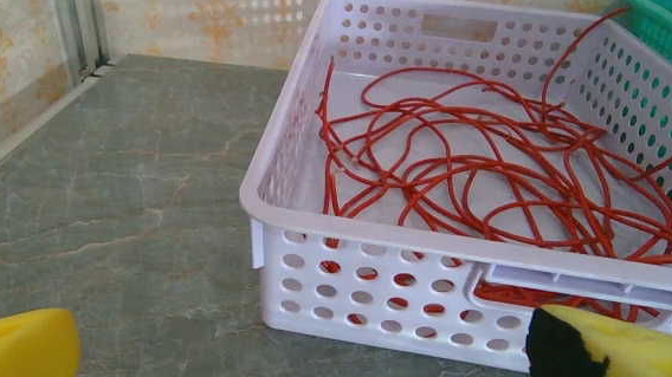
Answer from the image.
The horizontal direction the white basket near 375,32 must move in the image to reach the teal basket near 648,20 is right.
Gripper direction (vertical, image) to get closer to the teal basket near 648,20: up.
